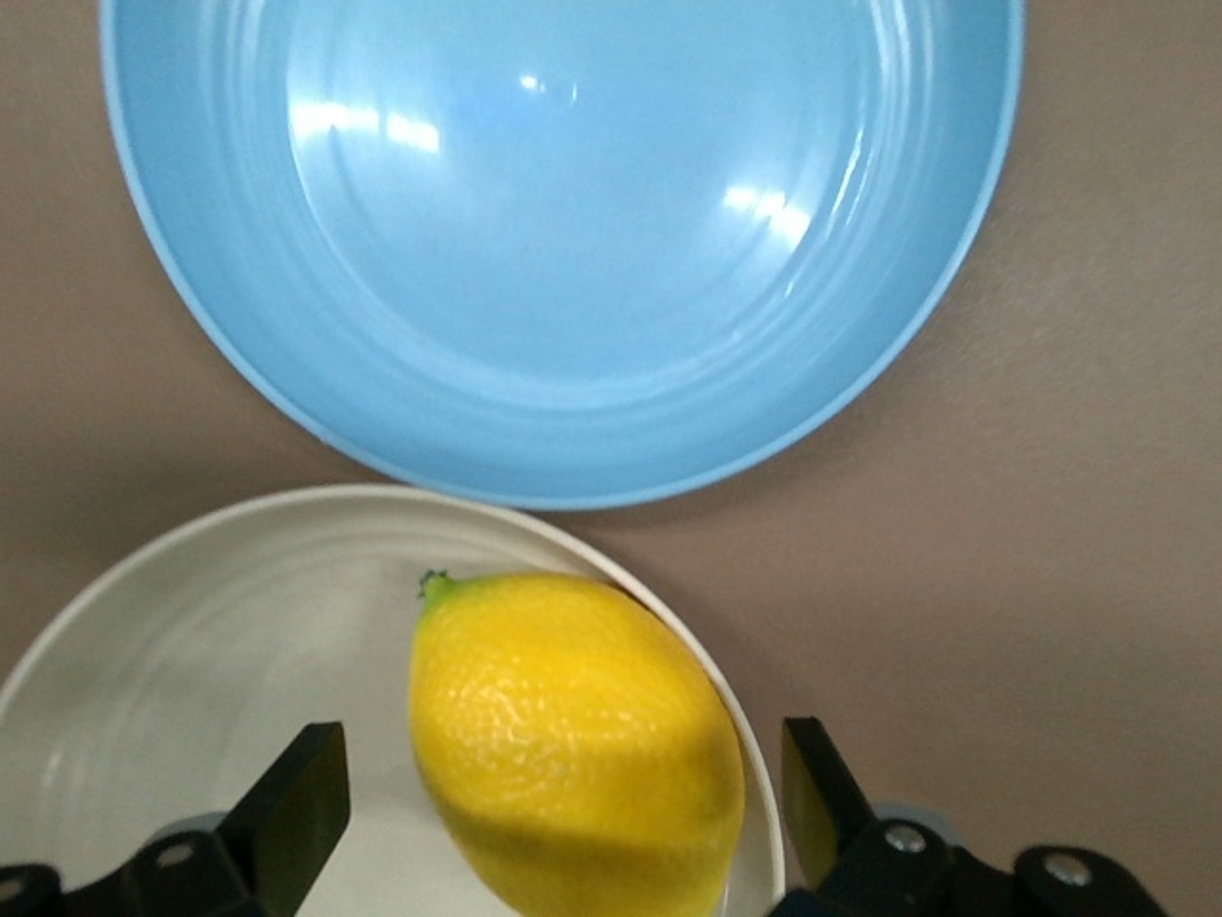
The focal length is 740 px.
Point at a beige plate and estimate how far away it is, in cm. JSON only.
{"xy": [172, 660], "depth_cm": 18.9}
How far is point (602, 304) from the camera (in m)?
0.185
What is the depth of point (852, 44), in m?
0.174
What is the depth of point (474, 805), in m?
0.145
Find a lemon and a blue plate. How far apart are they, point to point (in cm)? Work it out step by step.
Lemon: at (575, 751), depth ≈ 14.4 cm
Blue plate: at (554, 230), depth ≈ 18.4 cm
Gap across the image ≈ 11.5 cm
Depth gap = 18.4 − 14.4 = 4.0 cm
Distance = √(gap across the image² + depth gap²) = √(11.5² + 4.0²) = 12.2 cm
